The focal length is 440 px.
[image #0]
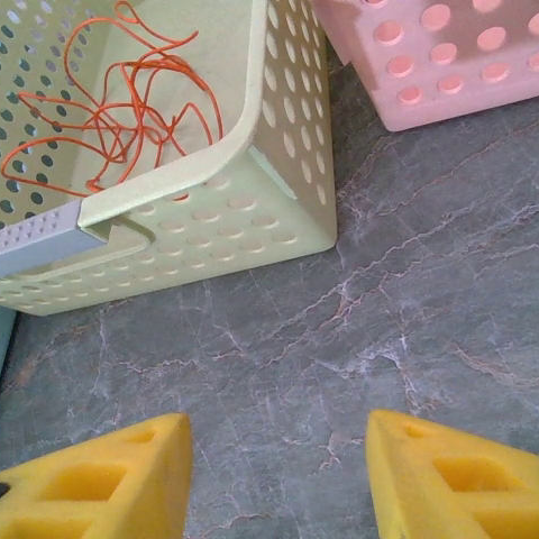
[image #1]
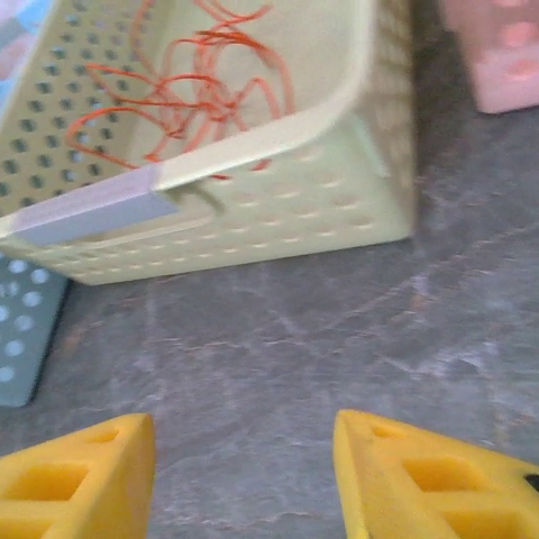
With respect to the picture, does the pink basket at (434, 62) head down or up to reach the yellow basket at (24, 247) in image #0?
down
